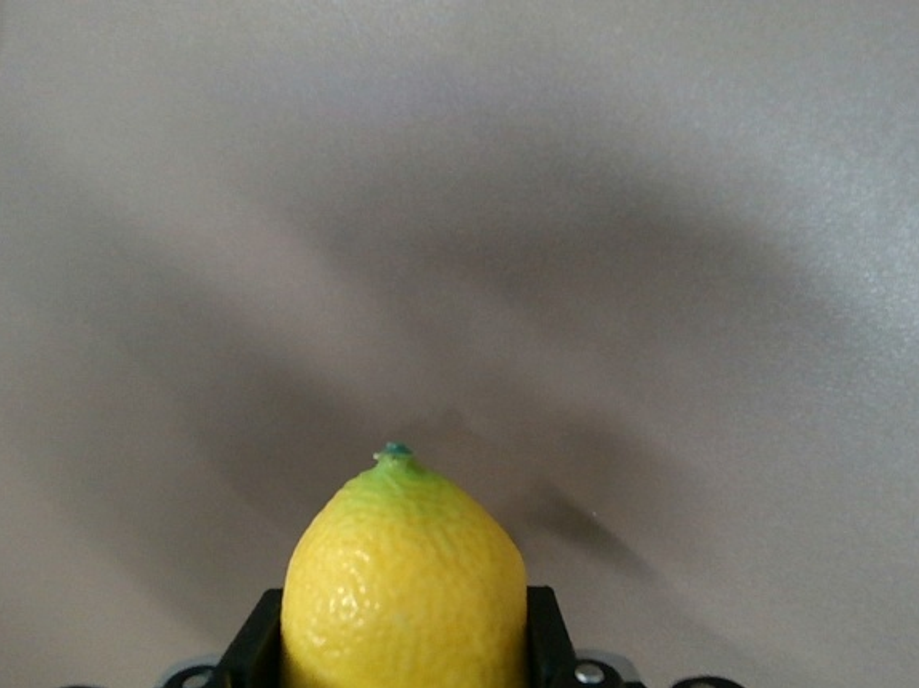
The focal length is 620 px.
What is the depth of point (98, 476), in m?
0.25
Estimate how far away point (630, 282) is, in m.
0.16
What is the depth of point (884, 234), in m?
0.14
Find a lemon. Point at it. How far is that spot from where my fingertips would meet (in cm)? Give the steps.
Where the fingertips would meet: at (409, 611), depth ≈ 16.4 cm
Lemon: at (405, 672), depth ≈ 11.5 cm
Ahead = object depth - fingertip depth = 11.5 - 16.4 = -4.9 cm
Right of the fingertips ≈ 0.2 cm
Down from the fingertips ≈ -0.7 cm
Total distance = √(ahead² + right² + down²) = √((-4.9)² + 0.2² + (-0.7)²) = 5.0 cm
